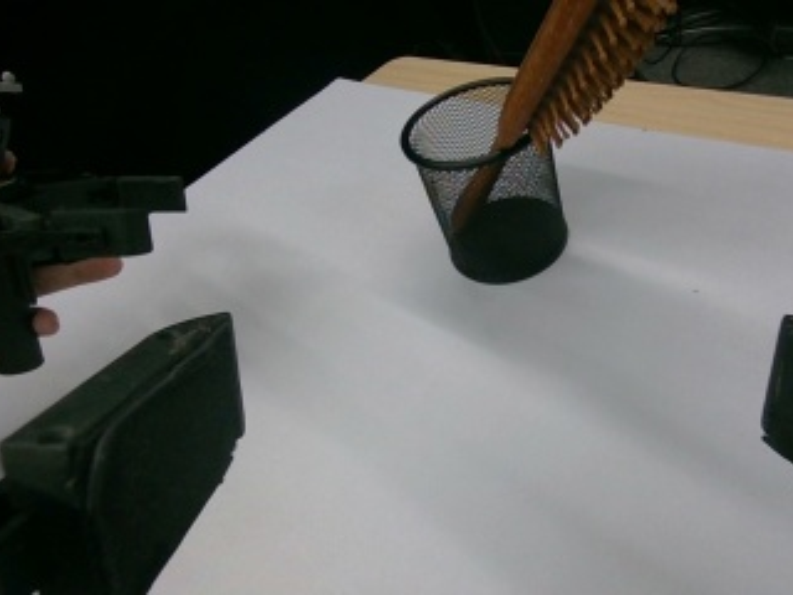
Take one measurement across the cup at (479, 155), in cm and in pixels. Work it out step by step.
Real span ≈ 12.9 cm
Opposite edges: (451, 89), (532, 275)
Apparent span = sqrt((532 - 451)^2 + (275 - 89)^2) = 203 px
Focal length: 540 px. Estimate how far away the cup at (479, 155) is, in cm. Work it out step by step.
Depth = focal length * real span / apparent span = 540 * 12.9 / 203 = 34.3 cm
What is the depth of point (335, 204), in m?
0.474
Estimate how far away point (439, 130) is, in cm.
34.2
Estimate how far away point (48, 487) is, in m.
0.053
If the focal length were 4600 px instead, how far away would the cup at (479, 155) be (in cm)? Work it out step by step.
Depth = focal length * real span / apparent span = 4600 * 12.9 / 203 = 292.3 cm
